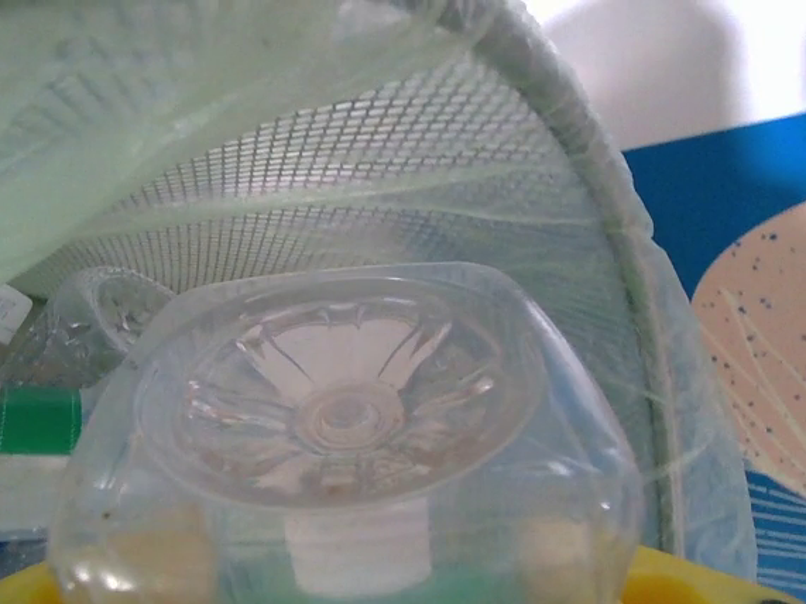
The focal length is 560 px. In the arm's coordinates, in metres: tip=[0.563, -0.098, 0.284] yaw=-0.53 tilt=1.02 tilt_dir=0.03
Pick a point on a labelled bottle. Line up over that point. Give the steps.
Labelled bottle: at (88, 328)
Where the gripper would land: (365, 544)
Error right in the image ≈ 0.023 m (measured parallel to the ground, though from here the point appears left of the landing spot)
Error up in the image ≈ 0.042 m
Image right, in the arm's axes = (cos(yaw), sin(yaw)) = (cos(-0.53), sin(-0.53)) = (0.863, -0.506)
Image up, in the arm's axes = (-sin(yaw), cos(yaw)) = (0.506, 0.863)
Move = error right · image right + error up · image up = 0.023 · (0.863, -0.506) + 0.042 · (0.506, 0.863) = (0.041, 0.025) m
Target = tip + move = (0.563, -0.098) + (0.041, 0.025) = (0.604, -0.073) m
Distance to move = √(0.041² + 0.025²) = 0.048 m
Lined up to begin with (within 0.02 m)? 0.048 ≥ 0.02, so no
